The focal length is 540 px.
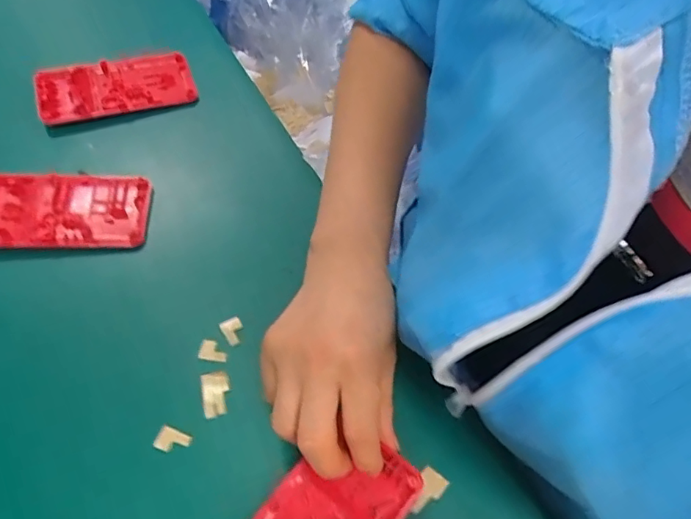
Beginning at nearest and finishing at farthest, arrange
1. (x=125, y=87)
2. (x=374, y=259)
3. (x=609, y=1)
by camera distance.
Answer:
1. (x=609, y=1)
2. (x=374, y=259)
3. (x=125, y=87)

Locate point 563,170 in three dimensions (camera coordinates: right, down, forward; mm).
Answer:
(90, -36, 216)

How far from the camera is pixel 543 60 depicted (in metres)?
0.226

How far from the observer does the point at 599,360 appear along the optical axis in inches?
7.84

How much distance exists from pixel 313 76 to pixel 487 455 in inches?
23.87

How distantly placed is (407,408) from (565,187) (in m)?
0.172

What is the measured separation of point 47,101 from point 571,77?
40.4 centimetres

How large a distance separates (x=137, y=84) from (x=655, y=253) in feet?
1.382

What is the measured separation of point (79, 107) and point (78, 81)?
3.3 centimetres

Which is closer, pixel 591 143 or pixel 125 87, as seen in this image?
pixel 591 143

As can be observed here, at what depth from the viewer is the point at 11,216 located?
0.393 m

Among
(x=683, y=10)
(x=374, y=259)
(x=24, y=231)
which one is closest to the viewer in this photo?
(x=683, y=10)

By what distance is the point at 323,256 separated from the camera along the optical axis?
32.4cm

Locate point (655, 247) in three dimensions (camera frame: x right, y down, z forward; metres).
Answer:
(0.115, -0.004, 0.194)

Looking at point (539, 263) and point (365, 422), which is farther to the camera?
point (365, 422)

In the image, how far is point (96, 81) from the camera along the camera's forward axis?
46.3 centimetres

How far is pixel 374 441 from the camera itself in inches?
10.84

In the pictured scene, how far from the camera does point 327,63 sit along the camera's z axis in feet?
2.493

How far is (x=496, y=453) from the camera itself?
1.057 ft

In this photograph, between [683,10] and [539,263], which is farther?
[539,263]

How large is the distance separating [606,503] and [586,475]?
16 mm

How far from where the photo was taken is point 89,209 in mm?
395

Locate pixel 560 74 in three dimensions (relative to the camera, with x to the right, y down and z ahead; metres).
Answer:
(0.090, -0.077, 0.219)
